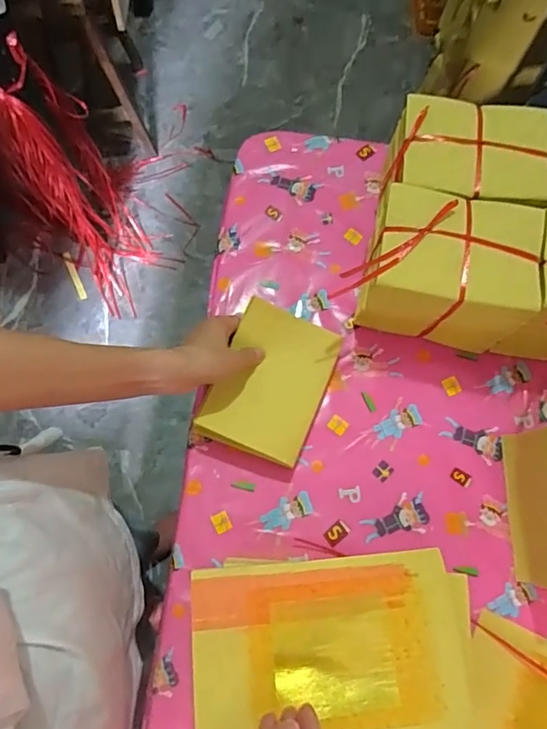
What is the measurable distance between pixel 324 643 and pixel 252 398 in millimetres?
248

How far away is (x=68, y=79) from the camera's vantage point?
1539 mm

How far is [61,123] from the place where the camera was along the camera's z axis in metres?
1.130

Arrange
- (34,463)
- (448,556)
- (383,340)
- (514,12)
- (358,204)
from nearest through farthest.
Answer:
(34,463) → (448,556) → (383,340) → (358,204) → (514,12)

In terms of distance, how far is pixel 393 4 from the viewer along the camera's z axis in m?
1.687

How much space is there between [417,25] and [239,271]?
56.25 inches

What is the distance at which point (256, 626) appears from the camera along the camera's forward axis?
0.430 metres

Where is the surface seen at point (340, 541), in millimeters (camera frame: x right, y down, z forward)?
(72, 193, 550)

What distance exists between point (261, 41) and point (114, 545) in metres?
1.635

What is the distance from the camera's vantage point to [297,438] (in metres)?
0.543

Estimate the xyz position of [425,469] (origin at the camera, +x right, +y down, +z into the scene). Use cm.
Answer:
(17.4, 12.1, 58.3)

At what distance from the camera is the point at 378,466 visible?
1.909ft

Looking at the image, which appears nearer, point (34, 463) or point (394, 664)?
point (394, 664)

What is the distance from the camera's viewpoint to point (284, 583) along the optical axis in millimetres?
441

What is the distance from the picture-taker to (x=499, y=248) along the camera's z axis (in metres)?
0.522

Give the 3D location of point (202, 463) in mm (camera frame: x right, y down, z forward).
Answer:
(-80, 112, 569)

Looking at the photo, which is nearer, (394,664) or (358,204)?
(394,664)

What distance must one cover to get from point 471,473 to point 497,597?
13.3 centimetres

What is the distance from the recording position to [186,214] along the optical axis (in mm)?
1517

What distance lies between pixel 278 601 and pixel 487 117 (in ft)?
1.752

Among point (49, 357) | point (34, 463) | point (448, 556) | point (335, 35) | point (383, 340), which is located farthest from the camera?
point (335, 35)

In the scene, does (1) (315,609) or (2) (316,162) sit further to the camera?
(2) (316,162)

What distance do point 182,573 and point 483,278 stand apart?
0.430m
